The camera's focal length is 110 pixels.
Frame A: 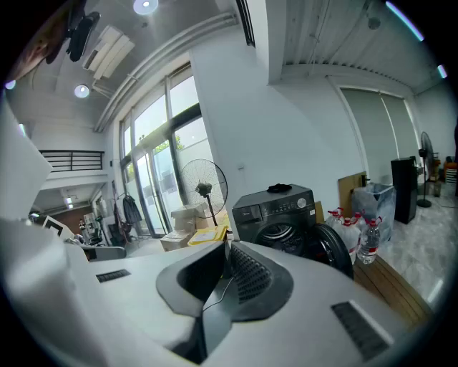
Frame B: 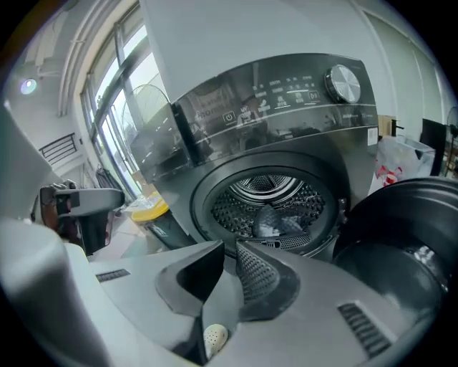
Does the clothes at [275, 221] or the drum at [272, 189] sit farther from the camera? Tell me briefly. The drum is the farther one.
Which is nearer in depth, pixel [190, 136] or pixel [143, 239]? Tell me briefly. Pixel [190, 136] is the nearer one.
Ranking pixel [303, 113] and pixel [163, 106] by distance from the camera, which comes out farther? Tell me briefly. It's pixel [163, 106].
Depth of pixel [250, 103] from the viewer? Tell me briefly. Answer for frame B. The depth is 0.4 feet.
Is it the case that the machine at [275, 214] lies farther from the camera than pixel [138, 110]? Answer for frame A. no
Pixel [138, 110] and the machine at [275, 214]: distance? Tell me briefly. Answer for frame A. approx 14.7 feet
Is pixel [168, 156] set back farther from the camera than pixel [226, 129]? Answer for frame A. yes
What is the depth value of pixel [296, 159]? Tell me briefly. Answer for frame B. The camera is 0.6 feet from pixel [296, 159].
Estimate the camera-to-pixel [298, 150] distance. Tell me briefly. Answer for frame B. 0.5 feet, roughly.
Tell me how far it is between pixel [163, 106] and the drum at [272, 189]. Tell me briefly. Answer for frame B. Estimated: 2.4 feet.
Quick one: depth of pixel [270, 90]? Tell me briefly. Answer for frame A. Around 4.1 feet.
